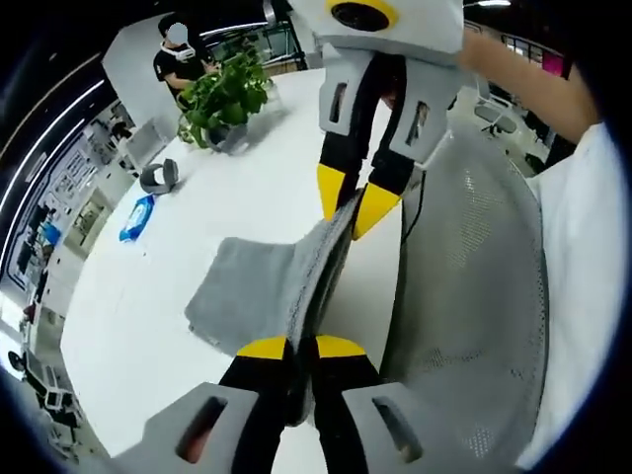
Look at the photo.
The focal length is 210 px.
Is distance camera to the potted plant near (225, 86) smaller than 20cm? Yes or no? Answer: No
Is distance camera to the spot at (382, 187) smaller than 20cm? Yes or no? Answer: Yes
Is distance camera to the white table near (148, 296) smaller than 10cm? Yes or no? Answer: No
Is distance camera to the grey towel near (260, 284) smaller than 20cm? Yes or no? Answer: No
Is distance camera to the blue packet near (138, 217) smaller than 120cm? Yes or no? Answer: Yes
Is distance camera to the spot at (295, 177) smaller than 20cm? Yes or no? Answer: No
